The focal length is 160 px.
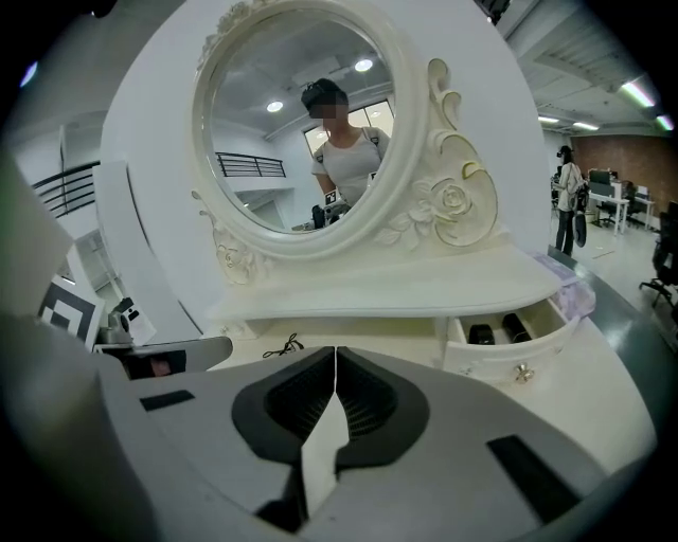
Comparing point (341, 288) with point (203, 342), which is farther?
point (341, 288)

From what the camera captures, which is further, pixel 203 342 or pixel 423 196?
pixel 423 196

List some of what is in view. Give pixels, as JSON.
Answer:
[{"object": "drawer", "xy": [497, 358]}]

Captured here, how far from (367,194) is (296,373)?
24.3 centimetres

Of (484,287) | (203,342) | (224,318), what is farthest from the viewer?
(224,318)

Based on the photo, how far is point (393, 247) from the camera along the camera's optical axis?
0.890 ft

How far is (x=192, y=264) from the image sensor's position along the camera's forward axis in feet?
1.730

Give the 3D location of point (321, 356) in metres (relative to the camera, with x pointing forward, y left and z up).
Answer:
(0.091, 0.010, -0.053)

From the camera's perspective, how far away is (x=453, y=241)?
0.230 meters

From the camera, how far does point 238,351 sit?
32.7cm

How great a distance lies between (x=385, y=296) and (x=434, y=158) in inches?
8.53

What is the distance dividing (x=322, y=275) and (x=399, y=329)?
18.7 cm

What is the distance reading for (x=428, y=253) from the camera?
0.254 meters

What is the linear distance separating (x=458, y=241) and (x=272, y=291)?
0.399m

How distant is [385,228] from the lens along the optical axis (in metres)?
0.261

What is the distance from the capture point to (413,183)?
213mm

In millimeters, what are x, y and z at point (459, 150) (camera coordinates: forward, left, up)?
(168, -179, 175)

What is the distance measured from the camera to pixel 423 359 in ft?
0.647
